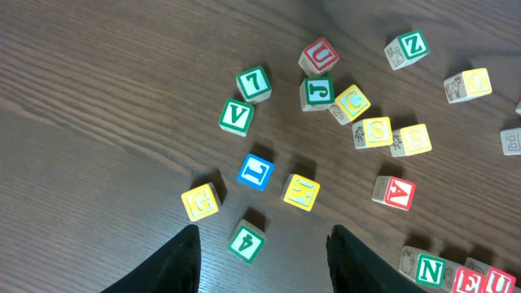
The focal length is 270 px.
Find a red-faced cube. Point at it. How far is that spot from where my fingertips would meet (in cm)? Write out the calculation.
Where the fingertips would meet: pixel (259, 240), depth ≈ 9.5 cm
Red-faced cube: pixel (393, 191), depth ≈ 27.7 cm
Ahead = object depth − fingertip depth = 27.7 − 9.5 = 18.2 cm
Right of the fingertips ≈ 13.9 cm
Down from the fingertips ≈ 1.4 cm
Straight-line distance = √(ahead² + right² + down²) = √(18.2² + 13.9² + 1.4²) = 22.9 cm
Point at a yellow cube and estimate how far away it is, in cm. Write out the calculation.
Pixel: (201, 202)
Opposite edges: (186, 208), (217, 195)
Apparent size = √((217 − 186)² + (208 − 195)²) = 34 px
True size ≈ 3.3 cm
Distance from the camera = focal length × true size ÷ apparent size = 270 × 3.3 ÷ 34 = 26.2 cm
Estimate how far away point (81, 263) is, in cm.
28.4
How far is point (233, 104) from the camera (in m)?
0.28
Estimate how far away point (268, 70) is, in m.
0.31
